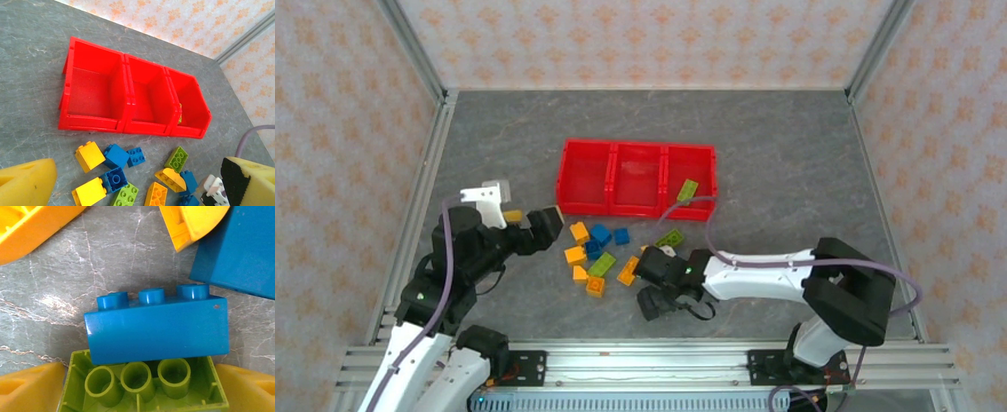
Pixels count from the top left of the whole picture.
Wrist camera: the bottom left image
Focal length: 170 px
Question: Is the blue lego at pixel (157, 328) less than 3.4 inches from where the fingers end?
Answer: Yes

